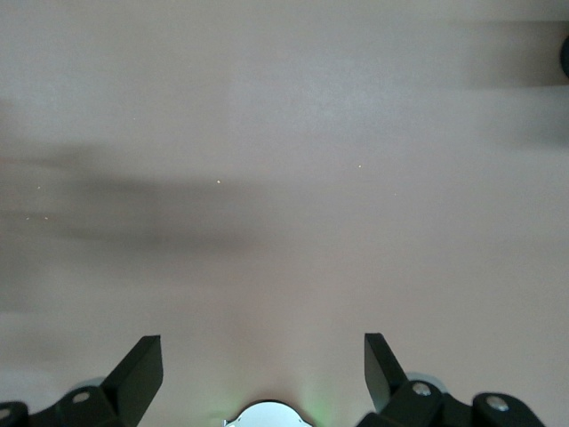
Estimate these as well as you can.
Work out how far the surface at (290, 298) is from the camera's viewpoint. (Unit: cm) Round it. Approximately 66 cm
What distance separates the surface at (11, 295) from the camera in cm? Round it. Approximately 65 cm
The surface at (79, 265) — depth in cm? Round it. Approximately 63 cm
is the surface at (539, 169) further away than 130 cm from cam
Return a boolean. False
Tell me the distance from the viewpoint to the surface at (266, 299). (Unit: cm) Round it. Approximately 66 cm
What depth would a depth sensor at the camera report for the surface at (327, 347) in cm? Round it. Approximately 68 cm
